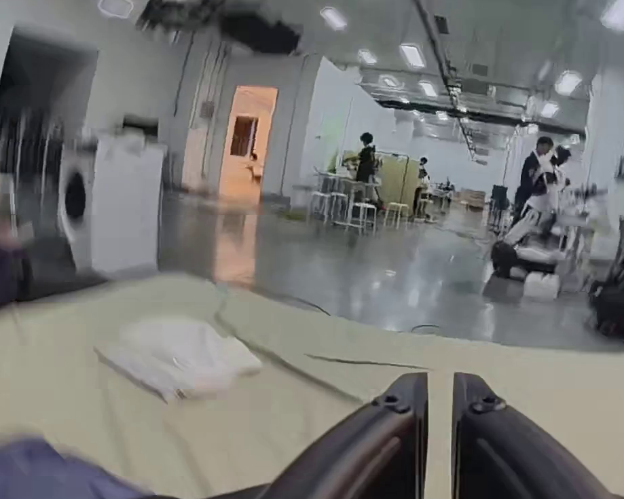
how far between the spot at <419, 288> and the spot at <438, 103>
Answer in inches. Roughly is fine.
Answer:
174 in
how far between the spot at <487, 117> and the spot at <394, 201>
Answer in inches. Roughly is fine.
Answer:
90 in
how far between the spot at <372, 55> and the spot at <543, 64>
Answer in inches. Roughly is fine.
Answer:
126 in
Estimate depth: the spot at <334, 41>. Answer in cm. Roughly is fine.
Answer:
647 cm
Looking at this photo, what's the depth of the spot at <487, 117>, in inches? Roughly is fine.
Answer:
237 in
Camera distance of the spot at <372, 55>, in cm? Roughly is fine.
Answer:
639 cm
